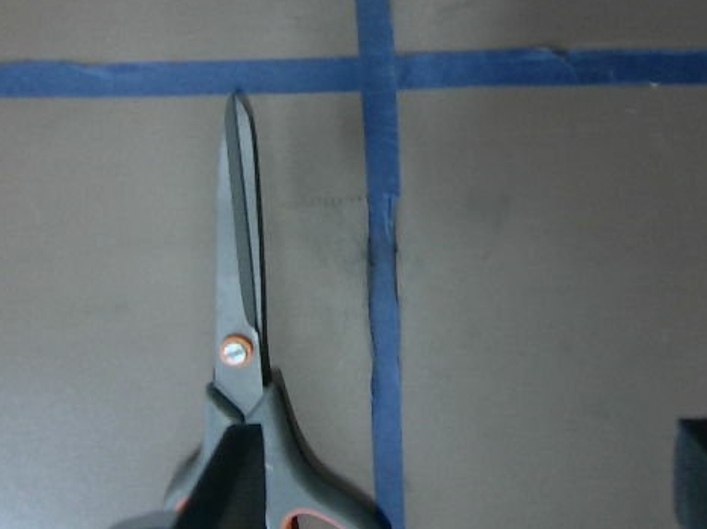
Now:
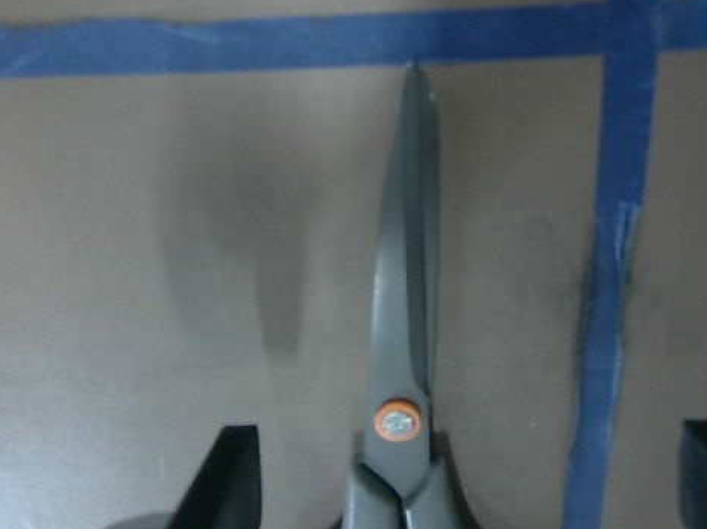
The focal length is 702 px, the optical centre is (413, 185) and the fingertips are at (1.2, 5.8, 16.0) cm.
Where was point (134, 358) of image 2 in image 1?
[53, 301]
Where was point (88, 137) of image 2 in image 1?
[25, 139]
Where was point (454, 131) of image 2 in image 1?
[267, 142]
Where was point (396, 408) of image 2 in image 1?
[234, 341]
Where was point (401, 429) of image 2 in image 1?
[238, 358]
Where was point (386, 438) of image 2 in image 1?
[228, 365]
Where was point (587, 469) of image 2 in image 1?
[386, 399]
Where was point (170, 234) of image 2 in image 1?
[77, 209]
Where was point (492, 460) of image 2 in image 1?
[315, 391]
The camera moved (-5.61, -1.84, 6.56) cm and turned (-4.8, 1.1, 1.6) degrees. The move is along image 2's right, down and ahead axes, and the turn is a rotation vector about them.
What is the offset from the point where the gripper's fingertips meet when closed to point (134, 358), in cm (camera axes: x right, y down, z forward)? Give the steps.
In image 1: (53, 301)
Lens distortion: small
Without the rotation = (53, 301) rotated by (4.8, -1.1, -1.6) degrees = (42, 252)
Parallax in y = 252 - 358 = -106 px
Pixels from centre = 252 - 185 = 67 px
Depth = (focal length * move down - pixels from centre * move ahead) / parallax = (702 * (-1.84) - 67 * 6.56) / (-106) = (-1291.68 - 439.52) / (-106) = -1731.2 / (-106) = 16.3 cm
Right of the camera = (x - centre x) * depth / focal length = (134 - 413) * 16.3 / 702 = -6.5 cm
Down from the camera = (y - centre y) * depth / focal length = (358 - 185) * 16.3 / 702 = 4.0 cm
Offset = (right, down, depth) - fingertips = (-6.5, 4.0, 16.3) - (1.2, 5.8, 16.0) = (-7.7, -1.8, 0.3) cm
Would the fingertips close on that exact spot? no
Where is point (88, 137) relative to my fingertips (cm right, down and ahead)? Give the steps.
In image 1: (25, 139)
Lens distortion: small
Without the rotation = (25, 139) rotated by (4.8, -1.1, -1.6) degrees = (2, 90)
Parallax in x = 2 - 88 = -86 px
Pixels from centre = 2 - 413 = -411 px
Depth = (focal length * move right - pixels from centre * move ahead) / parallax = (702 * (-5.61) - (-411) * 6.56) / (-86) = (-3938.22 - (-2696.16)) / (-86) = -1242.06 / (-86) = 14.4 cm
Right of the camera = (x - centre x) * depth / focal length = (88 - 413) * 14.4 / 702 = -6.7 cm
Down from the camera = (y - centre y) * depth / focal length = (137 - 185) * 14.4 / 702 = -1.0 cm
Offset = (right, down, depth) - fingertips = (-6.7, -1.0, 14.4) - (1.2, 5.8, 16.0) = (-7.9, -6.8, -1.6) cm
Would the fingertips close on that exact spot? no
